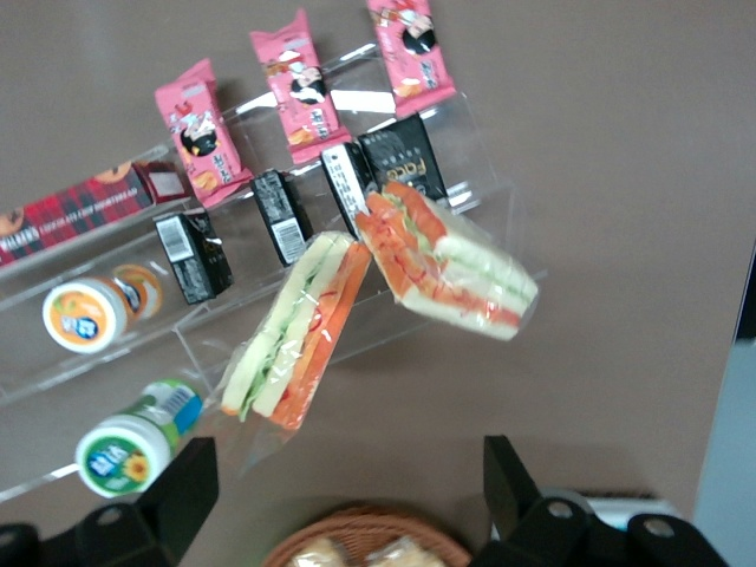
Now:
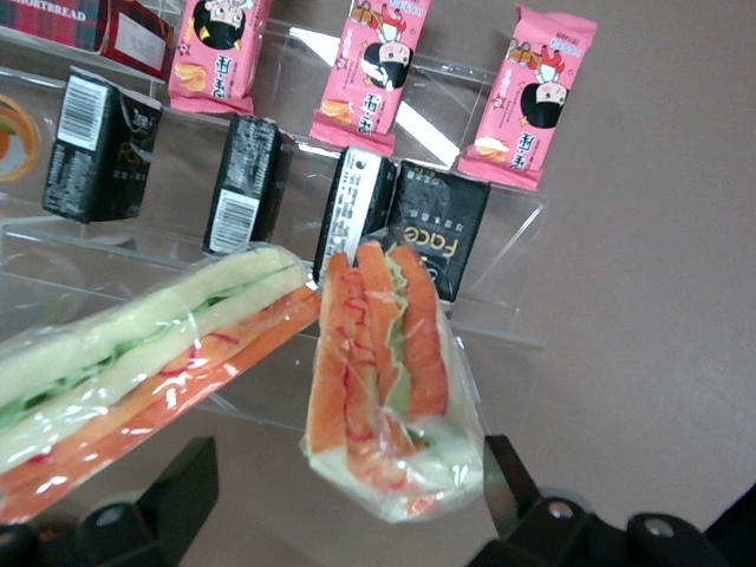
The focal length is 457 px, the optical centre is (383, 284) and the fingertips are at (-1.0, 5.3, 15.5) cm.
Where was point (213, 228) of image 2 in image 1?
[281, 250]
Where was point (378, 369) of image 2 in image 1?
[409, 245]
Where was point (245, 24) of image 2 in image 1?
[214, 127]
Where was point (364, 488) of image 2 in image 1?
[443, 308]
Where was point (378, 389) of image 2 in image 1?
[413, 250]
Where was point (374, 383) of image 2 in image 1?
[410, 251]
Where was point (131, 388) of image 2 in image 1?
[302, 342]
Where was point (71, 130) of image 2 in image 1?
[175, 252]
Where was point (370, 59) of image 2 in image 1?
[297, 91]
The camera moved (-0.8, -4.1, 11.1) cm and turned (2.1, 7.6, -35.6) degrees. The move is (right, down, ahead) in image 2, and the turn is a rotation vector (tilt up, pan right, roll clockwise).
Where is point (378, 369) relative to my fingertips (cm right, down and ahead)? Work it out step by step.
Same point in image 1: (409, 245)
Lens distortion: small
With the camera's turn undone = (409, 245) rotated by (-2.1, -7.6, 35.6) degrees = (365, 265)
Parallax in y = 265 - 369 = -104 px
Pixels from centre = 265 - 284 = -19 px
Depth = (focal length * move down - pixels from centre * move ahead) / parallax = (457 * (-4.1) - (-19) * 11.1) / (-104) = (-1873.7 - (-210.9)) / (-104) = -1662.8 / (-104) = 16.0 cm
Right of the camera = (x - centre x) * depth / focal length = (378 - 383) * 16.0 / 457 = -0.2 cm
Down from the camera = (y - centre y) * depth / focal length = (369 - 284) * 16.0 / 457 = 3.0 cm
Offset = (right, down, depth) - fingertips = (-0.2, 3.0, 16.0) - (-1.0, 5.3, 15.5) = (0.8, -2.3, 0.5) cm
Between the fingers? no
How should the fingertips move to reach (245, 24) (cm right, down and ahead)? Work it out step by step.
Same point in image 1: (214, 127)
Lens distortion: small, but the shift is too small to rely on once the turn is undone
Estimated depth ~ 28.9 cm
Right of the camera ~ -8.8 cm
Down from the camera ~ -16.7 cm
Offset = (right, down, depth) - fingertips = (-8.8, -16.7, 28.9) - (-1.0, 5.3, 15.5) = (-7.8, -22.0, 13.4) cm
Between the fingers? no
